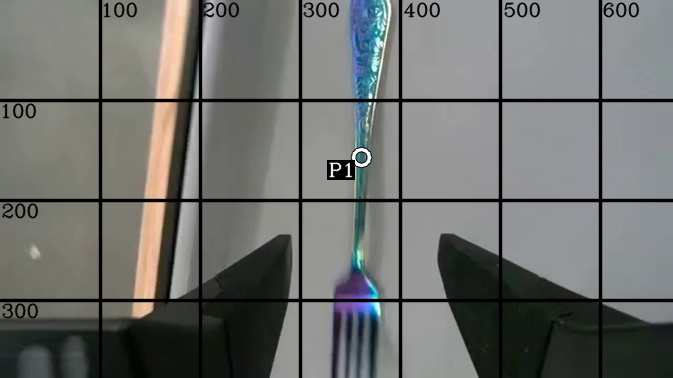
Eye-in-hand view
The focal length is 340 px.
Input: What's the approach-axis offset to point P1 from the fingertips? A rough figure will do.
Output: 2 inches
